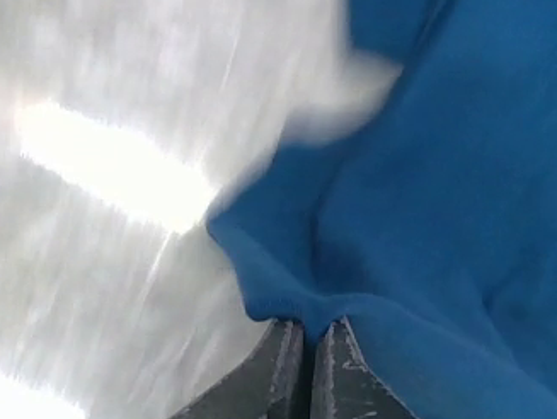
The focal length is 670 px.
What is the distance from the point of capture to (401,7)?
42.0 cm

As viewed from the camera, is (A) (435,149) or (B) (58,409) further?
(A) (435,149)

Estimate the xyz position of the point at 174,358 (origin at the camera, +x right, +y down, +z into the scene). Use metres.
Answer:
(-0.059, 0.086, 0.389)

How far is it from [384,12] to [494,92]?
0.085 meters

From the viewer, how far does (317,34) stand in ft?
1.356

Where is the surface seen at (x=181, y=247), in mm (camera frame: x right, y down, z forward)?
(-55, 23, 392)

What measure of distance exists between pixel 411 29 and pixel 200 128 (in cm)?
14.7

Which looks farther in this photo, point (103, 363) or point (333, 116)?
point (333, 116)

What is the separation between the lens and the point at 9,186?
0.377 m

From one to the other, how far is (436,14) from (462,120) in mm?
69

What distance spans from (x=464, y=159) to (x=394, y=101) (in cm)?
5.6

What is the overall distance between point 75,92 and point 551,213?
289 mm

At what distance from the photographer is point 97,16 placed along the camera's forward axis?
1.280 feet

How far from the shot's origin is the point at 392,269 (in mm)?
371

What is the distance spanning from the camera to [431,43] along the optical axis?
16.19 inches

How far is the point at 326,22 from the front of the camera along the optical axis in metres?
0.415

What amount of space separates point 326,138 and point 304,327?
0.291 metres

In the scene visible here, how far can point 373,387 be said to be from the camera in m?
0.095

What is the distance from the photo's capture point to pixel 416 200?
0.394m

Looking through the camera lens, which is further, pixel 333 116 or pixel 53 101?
pixel 333 116

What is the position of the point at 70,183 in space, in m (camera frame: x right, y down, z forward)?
(-0.114, -0.014, 0.383)
